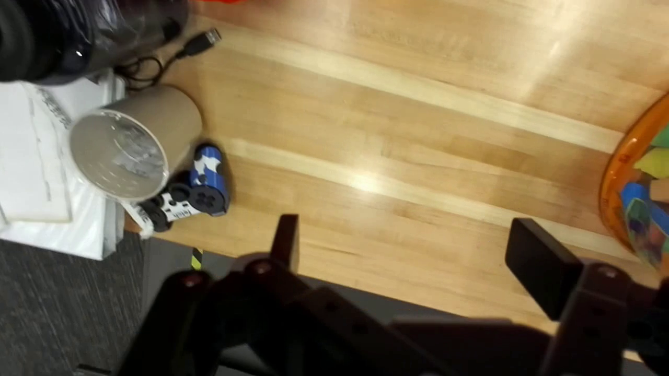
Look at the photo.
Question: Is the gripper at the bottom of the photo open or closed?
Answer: It is open.

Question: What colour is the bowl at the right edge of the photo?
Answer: The bowl is orange.

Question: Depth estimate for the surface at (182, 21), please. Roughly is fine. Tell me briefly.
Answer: 404 mm or so.

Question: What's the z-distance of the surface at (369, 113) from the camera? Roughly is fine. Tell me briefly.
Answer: 443 mm.

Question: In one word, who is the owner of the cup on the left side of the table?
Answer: Unknown

